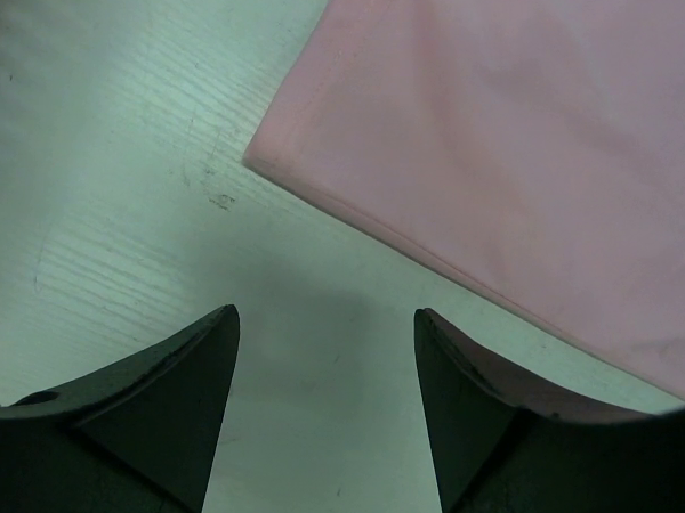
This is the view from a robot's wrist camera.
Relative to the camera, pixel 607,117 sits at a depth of 211 millimetres.
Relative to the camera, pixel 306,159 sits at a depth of 185 millimetres.
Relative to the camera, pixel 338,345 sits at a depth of 198 millimetres.
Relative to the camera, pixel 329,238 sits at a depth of 191 millimetres.
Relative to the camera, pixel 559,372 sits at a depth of 224 millimetres.
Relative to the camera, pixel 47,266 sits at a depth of 170 millimetres.
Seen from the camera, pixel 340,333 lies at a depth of 198 millimetres.
